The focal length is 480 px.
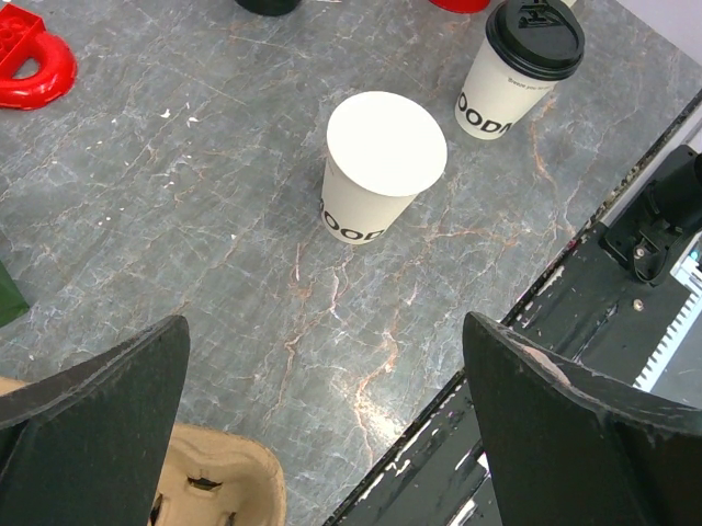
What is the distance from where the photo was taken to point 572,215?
0.50 m

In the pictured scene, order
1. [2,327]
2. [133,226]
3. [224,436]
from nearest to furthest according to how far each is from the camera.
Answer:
1. [224,436]
2. [2,327]
3. [133,226]

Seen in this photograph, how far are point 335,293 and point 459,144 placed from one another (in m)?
0.22

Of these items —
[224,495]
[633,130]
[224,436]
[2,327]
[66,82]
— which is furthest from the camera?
[633,130]

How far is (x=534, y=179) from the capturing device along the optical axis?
505 millimetres

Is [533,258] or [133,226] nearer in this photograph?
[133,226]

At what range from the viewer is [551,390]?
91 millimetres

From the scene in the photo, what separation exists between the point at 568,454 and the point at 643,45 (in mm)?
734

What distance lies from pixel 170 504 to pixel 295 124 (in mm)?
343

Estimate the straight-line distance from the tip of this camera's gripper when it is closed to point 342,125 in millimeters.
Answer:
220

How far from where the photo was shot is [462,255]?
447 millimetres

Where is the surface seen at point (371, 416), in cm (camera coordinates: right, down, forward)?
(1.5, 12.0, 37.1)

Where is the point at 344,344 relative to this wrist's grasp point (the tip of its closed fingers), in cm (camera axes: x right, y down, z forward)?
(0.3, 4.8, 24.0)

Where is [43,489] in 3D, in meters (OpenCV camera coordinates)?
(-0.048, 0.035, 0.071)

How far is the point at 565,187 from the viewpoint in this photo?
1.674 feet

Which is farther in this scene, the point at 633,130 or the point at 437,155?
the point at 633,130

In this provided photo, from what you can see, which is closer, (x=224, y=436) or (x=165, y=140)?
(x=224, y=436)

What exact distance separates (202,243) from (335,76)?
0.777 feet

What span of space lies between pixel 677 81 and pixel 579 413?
0.71 m

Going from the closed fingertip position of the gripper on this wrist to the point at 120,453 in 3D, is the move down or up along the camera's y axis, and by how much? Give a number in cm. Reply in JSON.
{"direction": "down", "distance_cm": 2.1}

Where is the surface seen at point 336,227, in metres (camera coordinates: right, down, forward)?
(-0.013, -0.030, 0.406)

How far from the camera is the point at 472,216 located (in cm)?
46.8

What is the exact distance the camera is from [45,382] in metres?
0.09

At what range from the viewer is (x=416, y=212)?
455mm

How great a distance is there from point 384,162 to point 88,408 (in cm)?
27.5

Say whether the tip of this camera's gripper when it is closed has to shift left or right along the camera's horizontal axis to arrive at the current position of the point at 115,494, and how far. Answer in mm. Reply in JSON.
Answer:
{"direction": "left", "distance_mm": 40}

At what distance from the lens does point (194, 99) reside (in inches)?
17.75
